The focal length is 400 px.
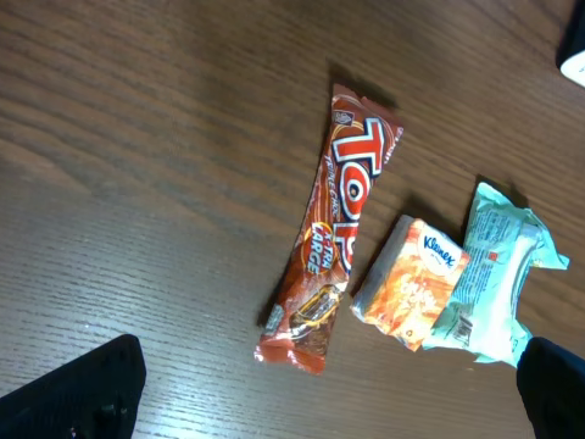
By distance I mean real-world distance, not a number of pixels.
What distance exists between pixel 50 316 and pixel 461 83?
29.5 centimetres

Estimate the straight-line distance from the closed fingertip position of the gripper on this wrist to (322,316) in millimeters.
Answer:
148

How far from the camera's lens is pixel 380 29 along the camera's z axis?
249 millimetres

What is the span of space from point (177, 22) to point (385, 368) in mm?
262

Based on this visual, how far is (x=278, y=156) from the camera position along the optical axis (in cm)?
24.7

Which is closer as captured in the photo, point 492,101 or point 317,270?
point 317,270

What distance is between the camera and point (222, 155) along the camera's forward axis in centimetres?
24.1

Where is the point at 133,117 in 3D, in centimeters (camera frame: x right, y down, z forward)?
(-8.8, -5.7, 22.8)

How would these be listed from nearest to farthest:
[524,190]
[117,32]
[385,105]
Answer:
[117,32] → [385,105] → [524,190]

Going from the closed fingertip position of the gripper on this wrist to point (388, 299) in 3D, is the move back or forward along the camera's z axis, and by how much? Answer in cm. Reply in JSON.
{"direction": "forward", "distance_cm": 14.5}

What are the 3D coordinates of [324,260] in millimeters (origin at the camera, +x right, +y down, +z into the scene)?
(20, 25, 239)

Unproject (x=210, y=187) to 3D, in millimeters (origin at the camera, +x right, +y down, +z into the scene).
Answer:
(-48, -19, 242)

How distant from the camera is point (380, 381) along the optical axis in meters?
0.28

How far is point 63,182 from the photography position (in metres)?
0.23

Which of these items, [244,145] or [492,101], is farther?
[492,101]

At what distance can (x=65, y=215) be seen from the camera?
22.9cm

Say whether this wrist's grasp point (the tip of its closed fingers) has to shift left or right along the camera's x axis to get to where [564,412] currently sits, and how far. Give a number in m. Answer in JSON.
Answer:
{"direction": "right", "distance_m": 0.047}

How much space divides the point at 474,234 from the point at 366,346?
0.11 metres

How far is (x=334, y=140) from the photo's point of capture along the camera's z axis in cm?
22.9

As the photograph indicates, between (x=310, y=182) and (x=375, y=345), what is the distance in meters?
0.13

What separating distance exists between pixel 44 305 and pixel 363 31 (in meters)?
0.25

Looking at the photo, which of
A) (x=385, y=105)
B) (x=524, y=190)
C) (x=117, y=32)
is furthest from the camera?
(x=524, y=190)

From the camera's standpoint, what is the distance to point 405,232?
24.5 centimetres

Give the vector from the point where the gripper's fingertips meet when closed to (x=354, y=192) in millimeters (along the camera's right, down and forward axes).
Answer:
(28, -50, 130)

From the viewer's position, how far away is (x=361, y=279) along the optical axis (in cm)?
26.9

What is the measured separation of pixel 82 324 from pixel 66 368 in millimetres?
180
